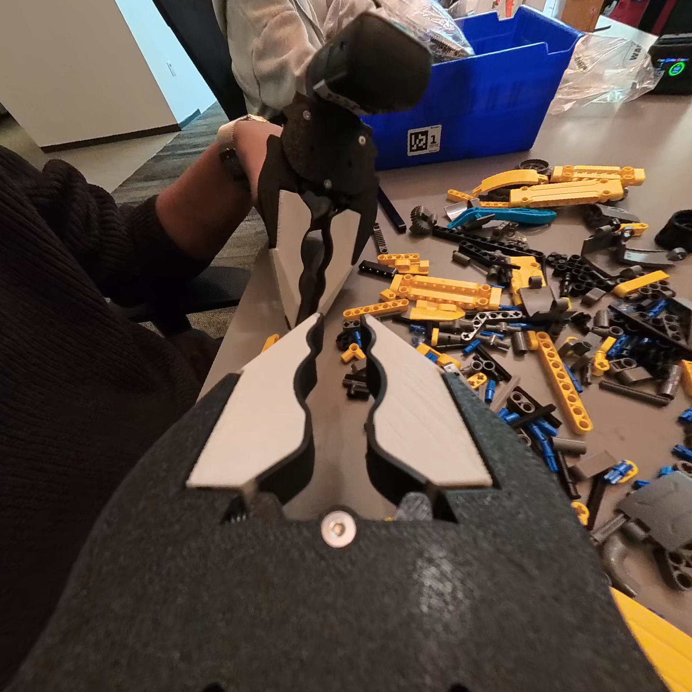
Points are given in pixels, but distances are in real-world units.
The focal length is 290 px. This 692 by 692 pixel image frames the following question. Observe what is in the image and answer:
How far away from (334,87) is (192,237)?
9.29 inches

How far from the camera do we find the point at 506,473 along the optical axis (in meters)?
0.07

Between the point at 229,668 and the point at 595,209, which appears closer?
the point at 229,668

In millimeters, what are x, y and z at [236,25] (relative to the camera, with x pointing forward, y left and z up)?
(601, 226, 663)

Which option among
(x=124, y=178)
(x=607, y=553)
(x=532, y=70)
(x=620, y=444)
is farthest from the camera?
(x=124, y=178)

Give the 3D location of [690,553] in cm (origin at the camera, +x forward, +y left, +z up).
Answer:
(12.7, -15.1, -9.1)

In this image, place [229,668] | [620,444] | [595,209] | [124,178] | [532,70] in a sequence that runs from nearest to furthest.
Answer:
[229,668], [620,444], [595,209], [532,70], [124,178]

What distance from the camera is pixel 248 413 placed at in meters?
0.08

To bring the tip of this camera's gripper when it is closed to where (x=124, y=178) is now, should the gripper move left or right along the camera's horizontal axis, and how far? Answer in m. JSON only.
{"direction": "left", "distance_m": 1.978}

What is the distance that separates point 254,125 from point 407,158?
0.22 meters

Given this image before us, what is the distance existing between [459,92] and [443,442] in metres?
0.41

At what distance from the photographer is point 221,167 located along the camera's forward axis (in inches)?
10.98

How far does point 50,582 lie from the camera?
0.17m

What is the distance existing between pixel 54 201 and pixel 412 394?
1.211ft

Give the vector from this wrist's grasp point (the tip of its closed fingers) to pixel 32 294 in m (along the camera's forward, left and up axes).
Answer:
(0.062, 0.232, 0.024)

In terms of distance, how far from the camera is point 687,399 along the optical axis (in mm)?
171

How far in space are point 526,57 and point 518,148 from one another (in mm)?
94

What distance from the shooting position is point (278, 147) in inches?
7.87

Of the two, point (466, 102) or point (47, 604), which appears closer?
point (47, 604)

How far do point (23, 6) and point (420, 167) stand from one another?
4356 mm

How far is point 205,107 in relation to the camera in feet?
11.89

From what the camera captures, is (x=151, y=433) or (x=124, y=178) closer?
(x=151, y=433)

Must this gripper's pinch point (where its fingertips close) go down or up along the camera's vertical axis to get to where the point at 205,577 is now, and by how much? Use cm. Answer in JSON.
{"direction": "down", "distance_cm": 5.1}

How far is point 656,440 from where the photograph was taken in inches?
6.37

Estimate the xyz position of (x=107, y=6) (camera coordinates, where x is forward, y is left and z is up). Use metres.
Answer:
(2.485, 2.041, 2.908)

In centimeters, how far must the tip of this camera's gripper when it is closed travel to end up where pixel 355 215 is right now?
12.0

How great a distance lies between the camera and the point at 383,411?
8.2cm
